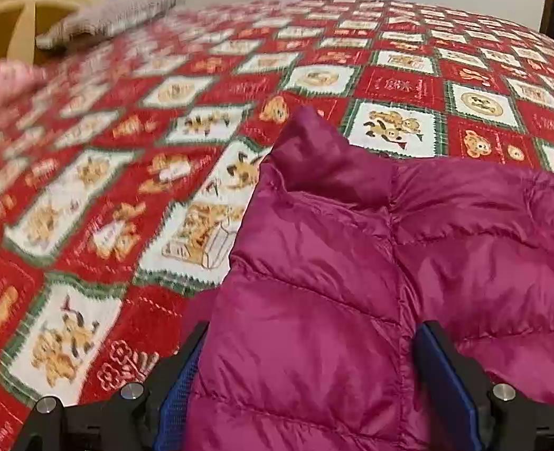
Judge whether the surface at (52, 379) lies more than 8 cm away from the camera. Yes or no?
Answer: yes
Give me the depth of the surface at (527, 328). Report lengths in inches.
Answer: approx. 3.6 in
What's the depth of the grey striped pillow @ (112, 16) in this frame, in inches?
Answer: approx. 37.4 in
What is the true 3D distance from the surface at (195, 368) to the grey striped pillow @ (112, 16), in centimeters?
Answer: approx. 135.8 cm
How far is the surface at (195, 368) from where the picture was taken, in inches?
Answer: approx. 3.6 in
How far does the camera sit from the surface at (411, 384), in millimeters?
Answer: approx. 91 mm
